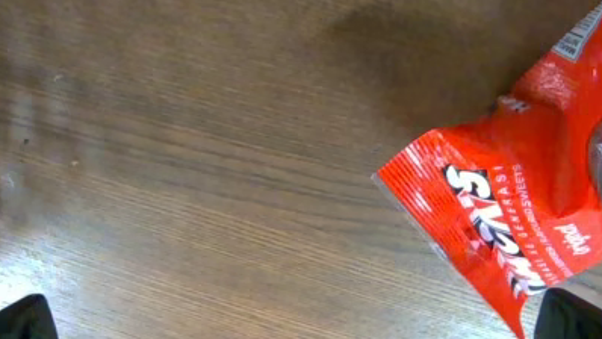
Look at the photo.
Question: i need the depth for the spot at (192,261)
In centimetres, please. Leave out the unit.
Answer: 26.8

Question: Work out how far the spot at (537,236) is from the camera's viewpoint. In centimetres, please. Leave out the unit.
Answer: 19.0

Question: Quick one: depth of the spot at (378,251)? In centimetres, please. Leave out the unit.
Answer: 25.5

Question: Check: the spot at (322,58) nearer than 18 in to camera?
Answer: yes

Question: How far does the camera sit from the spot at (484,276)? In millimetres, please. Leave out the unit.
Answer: 209

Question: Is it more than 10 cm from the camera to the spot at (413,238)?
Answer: yes

